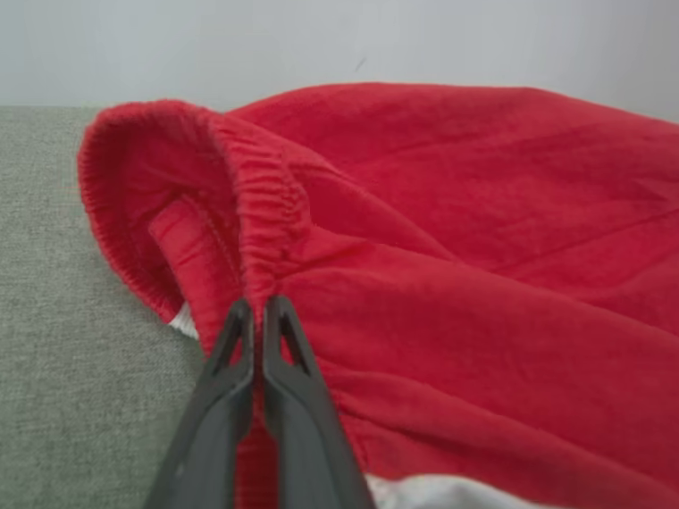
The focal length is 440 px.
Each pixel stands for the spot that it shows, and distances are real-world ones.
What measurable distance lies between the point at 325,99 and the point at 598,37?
1.754ft

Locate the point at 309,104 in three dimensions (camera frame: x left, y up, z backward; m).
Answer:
(0.011, 0.053, -0.162)

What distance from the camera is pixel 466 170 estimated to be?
177 mm

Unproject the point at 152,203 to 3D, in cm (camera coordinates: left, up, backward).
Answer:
(5.6, 1.6, -12.6)

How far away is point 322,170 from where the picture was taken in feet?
0.46

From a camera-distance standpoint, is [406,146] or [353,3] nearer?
[406,146]

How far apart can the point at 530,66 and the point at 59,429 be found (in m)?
0.60

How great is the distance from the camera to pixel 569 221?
171 millimetres

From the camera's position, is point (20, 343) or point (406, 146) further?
point (406, 146)

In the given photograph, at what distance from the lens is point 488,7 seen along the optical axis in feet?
1.63

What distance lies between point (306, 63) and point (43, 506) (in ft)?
1.47

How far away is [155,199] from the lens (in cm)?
12.6

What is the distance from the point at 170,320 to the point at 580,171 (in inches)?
6.16

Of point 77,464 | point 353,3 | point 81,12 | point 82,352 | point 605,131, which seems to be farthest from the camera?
point 353,3

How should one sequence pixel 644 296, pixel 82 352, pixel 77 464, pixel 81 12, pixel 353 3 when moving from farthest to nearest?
pixel 353 3, pixel 81 12, pixel 644 296, pixel 82 352, pixel 77 464

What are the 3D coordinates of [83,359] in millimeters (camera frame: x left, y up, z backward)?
(70, -29, -108)

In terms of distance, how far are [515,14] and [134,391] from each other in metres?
0.55

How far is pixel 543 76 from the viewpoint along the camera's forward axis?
0.57m

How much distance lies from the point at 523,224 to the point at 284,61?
0.35 m

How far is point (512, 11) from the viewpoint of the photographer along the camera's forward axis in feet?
1.67

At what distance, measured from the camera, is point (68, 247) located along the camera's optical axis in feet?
0.45

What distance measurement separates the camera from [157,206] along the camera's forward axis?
127 millimetres

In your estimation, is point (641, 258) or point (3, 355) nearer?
point (3, 355)
